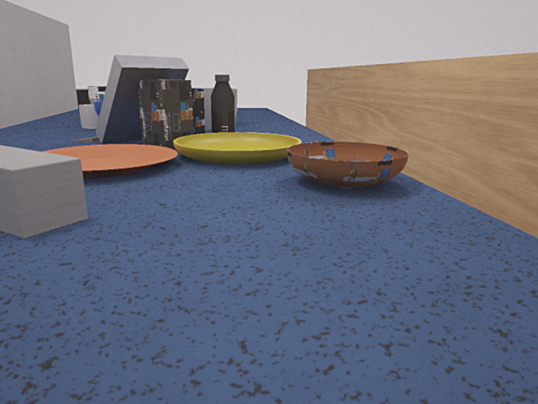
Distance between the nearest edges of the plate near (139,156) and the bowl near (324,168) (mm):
173
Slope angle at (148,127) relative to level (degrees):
90
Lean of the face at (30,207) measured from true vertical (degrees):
0
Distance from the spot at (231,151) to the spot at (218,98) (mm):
255
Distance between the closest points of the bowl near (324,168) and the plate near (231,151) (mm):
57
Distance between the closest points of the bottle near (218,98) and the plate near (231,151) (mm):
29
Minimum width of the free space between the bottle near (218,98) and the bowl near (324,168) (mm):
295
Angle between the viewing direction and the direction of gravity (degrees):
74
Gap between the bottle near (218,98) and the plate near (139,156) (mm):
170
